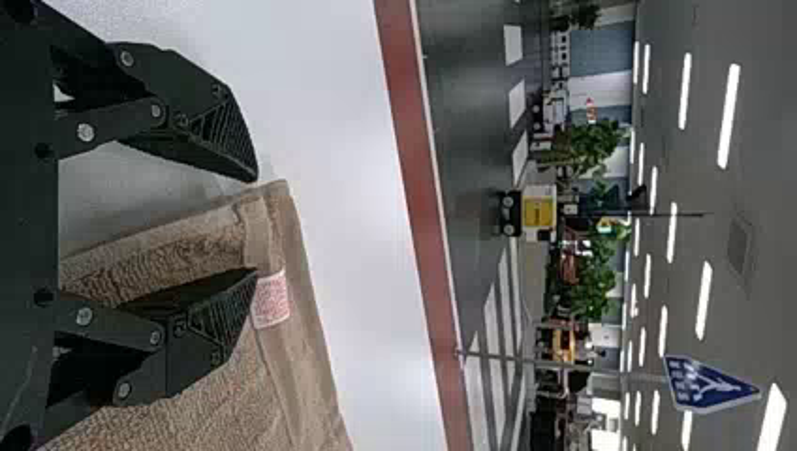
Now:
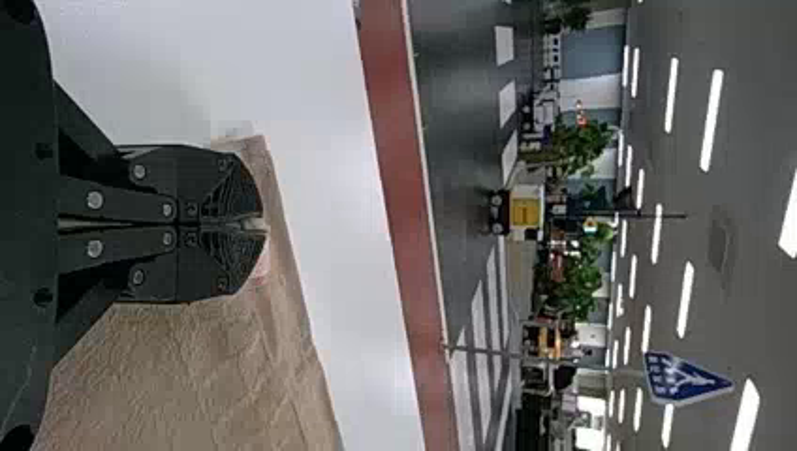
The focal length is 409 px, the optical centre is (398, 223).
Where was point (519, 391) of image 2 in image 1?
[533, 394]
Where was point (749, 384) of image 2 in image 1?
[774, 388]
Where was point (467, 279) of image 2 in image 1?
[479, 282]
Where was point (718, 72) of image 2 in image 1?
[735, 67]
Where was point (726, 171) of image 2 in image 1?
[746, 169]
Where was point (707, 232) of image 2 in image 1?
[726, 231]
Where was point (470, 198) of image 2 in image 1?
[482, 199]
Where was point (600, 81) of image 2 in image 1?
[610, 79]
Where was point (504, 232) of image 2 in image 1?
[516, 233]
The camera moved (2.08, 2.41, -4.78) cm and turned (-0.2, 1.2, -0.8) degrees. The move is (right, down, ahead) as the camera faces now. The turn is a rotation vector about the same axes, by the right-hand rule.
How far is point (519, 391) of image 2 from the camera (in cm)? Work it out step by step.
Same point in image 1: (533, 394)
Lens distortion: small
Corrected for the turn = (533, 394) rotated by (0.2, -1.2, 0.8) degrees = (521, 393)
Disparity in x = 521 - 519 = 2 px, too small to triangulate
Estimated depth ≈ 817.3 cm
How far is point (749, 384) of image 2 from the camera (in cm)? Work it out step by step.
Same point in image 1: (774, 388)
Lens distortion: small
Corrected for the turn = (774, 388) rotated by (0.2, -1.2, 0.8) degrees = (756, 388)
Disparity in x = 756 - 749 = 7 px, too small to triangulate
Estimated depth ≈ 392.1 cm
